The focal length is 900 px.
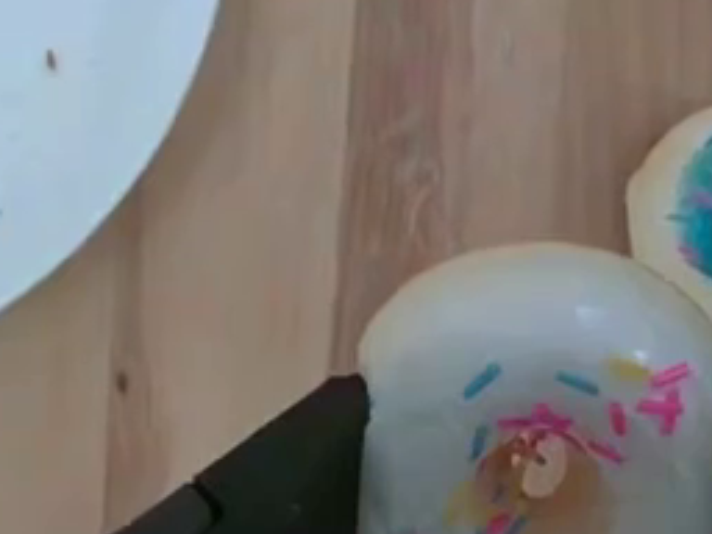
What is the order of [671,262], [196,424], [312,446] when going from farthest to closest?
[196,424] → [671,262] → [312,446]

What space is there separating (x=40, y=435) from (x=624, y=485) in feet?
0.482

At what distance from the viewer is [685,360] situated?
0.091 m

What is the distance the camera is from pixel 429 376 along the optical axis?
0.093 metres

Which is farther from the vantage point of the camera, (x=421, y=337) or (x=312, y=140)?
(x=312, y=140)

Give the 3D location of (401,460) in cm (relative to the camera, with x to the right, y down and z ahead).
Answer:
(0.5, 2.0, 9.3)

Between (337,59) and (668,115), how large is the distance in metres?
0.075

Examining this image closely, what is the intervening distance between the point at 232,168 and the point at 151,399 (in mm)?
53

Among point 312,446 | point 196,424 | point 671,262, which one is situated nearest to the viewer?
point 312,446

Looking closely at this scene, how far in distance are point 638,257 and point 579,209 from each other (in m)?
0.017

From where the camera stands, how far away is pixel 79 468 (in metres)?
0.203

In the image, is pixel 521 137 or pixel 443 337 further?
pixel 521 137

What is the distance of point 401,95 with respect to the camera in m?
0.195

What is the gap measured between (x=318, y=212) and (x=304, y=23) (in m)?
0.041

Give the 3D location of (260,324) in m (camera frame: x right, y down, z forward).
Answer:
(-0.020, 0.012, 0.200)

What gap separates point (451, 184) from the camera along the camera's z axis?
0.197 m

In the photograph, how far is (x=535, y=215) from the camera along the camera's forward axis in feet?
0.649

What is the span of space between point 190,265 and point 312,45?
2.13 inches

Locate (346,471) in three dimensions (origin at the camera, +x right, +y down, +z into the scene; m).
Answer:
(-0.001, 0.019, 0.087)

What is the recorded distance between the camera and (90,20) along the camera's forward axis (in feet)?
0.619

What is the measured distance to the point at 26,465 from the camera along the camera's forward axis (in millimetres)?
203

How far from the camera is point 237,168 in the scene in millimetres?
197

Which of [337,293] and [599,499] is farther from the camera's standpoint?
[337,293]
